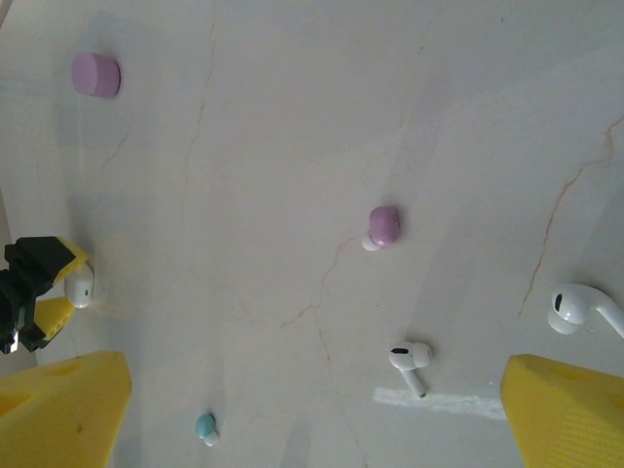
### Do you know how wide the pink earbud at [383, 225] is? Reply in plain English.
The span of the pink earbud at [383, 225] from edge to edge is 1.6 centimetres.

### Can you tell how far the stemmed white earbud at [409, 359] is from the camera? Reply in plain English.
The camera sees the stemmed white earbud at [409, 359] at a depth of 20.7 centimetres.

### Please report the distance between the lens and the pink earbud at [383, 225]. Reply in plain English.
Measured from the camera, the pink earbud at [383, 225] is 20.3 centimetres away.

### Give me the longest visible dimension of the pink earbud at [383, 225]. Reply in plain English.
A ruler laid along the pink earbud at [383, 225] would read about 2.5 centimetres.

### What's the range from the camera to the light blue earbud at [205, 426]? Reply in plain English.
The distance between the lens and the light blue earbud at [205, 426] is 34.0 centimetres.

